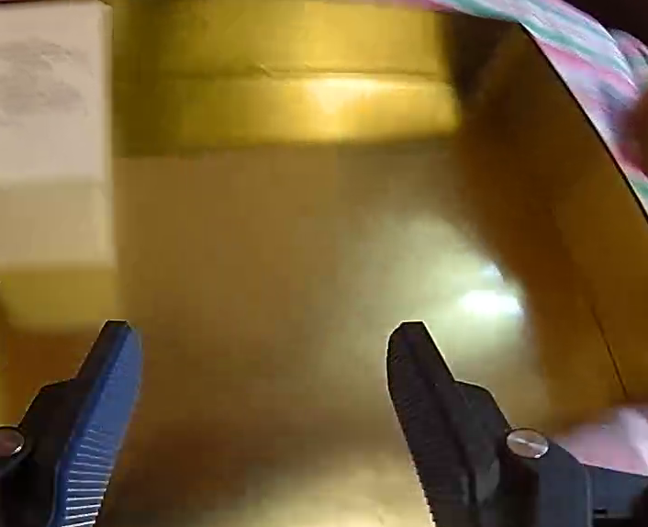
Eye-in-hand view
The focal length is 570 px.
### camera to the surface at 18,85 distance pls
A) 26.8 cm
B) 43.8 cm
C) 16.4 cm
C

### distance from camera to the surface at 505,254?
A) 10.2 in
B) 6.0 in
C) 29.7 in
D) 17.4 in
A

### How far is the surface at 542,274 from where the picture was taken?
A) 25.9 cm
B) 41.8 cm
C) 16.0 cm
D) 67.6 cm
A

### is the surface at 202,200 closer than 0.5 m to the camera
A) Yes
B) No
A

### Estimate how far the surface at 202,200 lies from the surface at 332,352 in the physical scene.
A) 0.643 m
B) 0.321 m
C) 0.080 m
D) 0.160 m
C

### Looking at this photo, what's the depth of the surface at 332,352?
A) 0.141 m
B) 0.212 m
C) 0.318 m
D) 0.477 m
B

